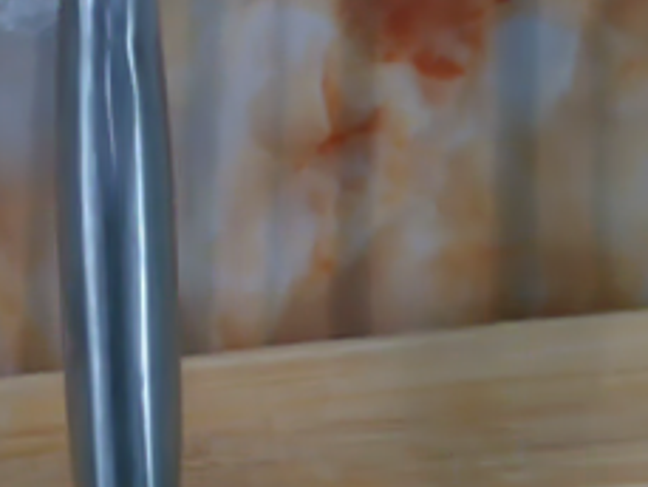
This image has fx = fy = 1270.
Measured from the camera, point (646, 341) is 30.9cm away.
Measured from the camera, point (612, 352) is 30.9cm away.
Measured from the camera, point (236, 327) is 32.6cm away.
